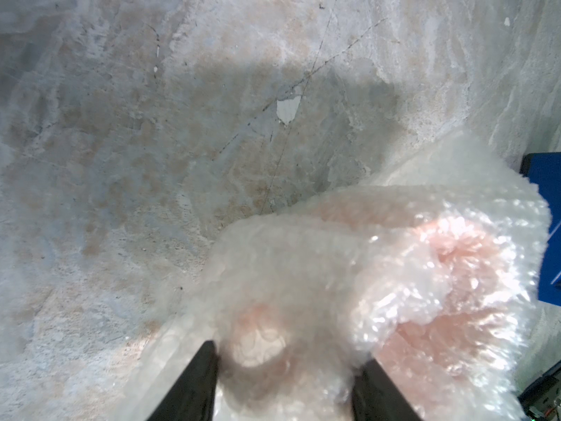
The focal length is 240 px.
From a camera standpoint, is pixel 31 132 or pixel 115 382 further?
pixel 115 382

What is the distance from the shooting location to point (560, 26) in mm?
258

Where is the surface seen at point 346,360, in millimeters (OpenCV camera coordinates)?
(20, 43, 71)

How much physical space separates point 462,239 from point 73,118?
0.18 meters

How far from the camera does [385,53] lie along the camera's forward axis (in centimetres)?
18.2

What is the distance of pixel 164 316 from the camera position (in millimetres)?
149

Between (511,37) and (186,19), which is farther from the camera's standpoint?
(511,37)

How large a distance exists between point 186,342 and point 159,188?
9.3 centimetres

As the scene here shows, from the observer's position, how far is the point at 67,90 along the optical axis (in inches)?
4.64

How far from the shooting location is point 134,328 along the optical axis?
0.470 ft

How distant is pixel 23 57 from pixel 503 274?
0.744 feet

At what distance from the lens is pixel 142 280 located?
141 mm

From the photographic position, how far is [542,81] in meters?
0.26

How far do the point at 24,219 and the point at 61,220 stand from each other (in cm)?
1.5

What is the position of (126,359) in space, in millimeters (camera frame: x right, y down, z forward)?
(-95, 86, 144)

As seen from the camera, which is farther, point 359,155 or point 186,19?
point 359,155

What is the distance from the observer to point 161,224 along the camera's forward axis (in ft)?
0.46
